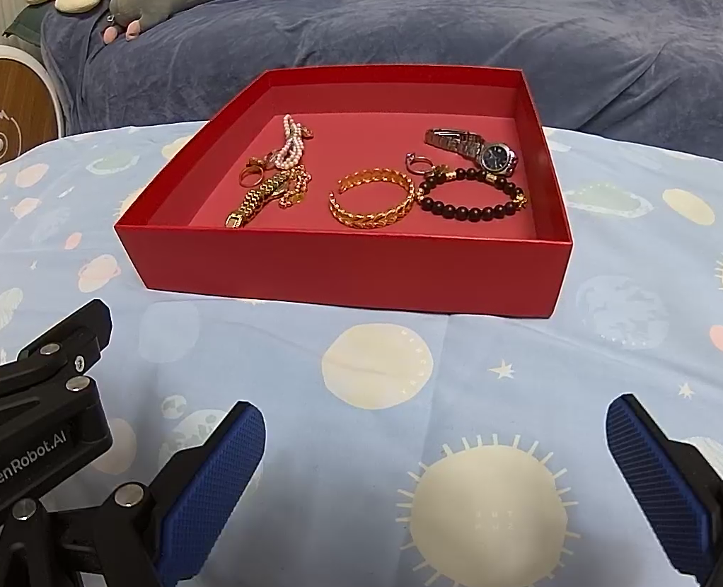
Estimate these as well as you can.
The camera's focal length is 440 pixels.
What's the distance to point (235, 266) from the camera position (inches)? 8.6 inches.
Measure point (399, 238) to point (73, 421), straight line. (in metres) 0.142 metres.
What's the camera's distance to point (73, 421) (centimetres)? 9.2 centimetres.
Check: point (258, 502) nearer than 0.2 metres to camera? Yes.
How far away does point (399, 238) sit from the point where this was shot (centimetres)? 18.4 centimetres.
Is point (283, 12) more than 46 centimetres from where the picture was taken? Yes.
